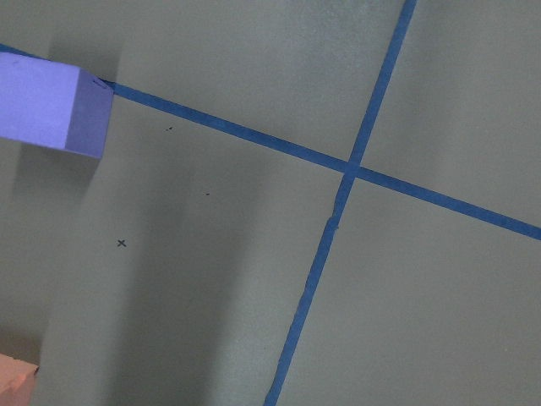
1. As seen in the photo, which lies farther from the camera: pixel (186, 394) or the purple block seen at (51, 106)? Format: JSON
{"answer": "pixel (186, 394)"}
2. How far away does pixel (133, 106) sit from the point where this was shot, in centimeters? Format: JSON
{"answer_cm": 33.2}
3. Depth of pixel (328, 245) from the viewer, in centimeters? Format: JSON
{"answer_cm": 33.3}
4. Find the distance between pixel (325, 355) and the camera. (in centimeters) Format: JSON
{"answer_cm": 33.4}
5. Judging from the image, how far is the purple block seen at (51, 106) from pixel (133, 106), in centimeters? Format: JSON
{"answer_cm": 7.2}
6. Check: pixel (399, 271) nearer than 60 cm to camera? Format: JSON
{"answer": true}
